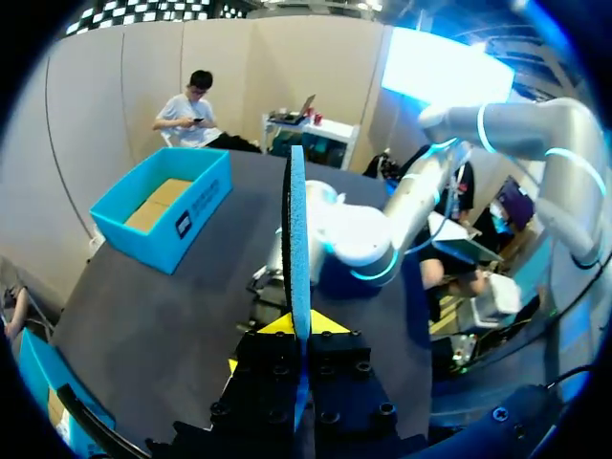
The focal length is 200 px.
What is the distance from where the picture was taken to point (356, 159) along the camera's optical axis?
6.811 feet

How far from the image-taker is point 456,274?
973 mm

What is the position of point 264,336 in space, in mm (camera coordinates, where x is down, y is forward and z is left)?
(49, 87, 19)

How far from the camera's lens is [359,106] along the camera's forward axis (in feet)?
5.487

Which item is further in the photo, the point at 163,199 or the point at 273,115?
the point at 273,115

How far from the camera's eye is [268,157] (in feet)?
2.802

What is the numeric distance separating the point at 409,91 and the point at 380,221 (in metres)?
1.613

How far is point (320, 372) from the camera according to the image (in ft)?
0.222

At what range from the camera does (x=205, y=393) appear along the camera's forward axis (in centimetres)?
24.7

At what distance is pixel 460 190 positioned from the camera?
0.975 meters

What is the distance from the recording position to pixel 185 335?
31.7 centimetres

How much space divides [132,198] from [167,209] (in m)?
0.317

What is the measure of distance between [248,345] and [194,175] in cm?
71.5

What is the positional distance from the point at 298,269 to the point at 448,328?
1718mm

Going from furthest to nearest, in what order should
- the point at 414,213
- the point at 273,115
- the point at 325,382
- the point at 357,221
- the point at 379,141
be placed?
the point at 379,141, the point at 273,115, the point at 414,213, the point at 357,221, the point at 325,382

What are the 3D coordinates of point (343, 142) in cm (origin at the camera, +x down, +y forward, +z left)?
(-74.1, 150.7, -32.0)

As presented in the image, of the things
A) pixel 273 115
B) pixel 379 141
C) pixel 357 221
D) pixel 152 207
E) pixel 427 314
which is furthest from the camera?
pixel 379 141

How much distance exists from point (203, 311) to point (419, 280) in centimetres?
55.3

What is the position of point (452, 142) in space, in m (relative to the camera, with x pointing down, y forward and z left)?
(-0.221, 0.350, -0.356)

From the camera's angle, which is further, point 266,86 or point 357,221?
point 266,86

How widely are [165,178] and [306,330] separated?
0.811 metres

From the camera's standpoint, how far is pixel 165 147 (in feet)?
1.841

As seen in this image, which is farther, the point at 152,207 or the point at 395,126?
the point at 395,126
